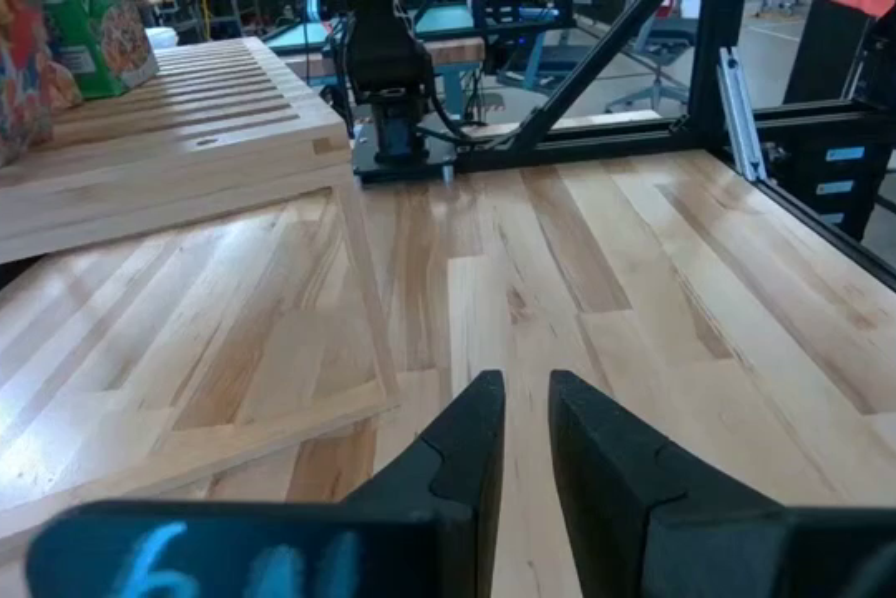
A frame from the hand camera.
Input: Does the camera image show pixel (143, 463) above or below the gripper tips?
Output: below
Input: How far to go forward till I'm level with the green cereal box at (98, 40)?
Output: 23.5 centimetres
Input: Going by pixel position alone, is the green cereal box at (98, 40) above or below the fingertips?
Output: above
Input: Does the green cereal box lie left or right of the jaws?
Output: left
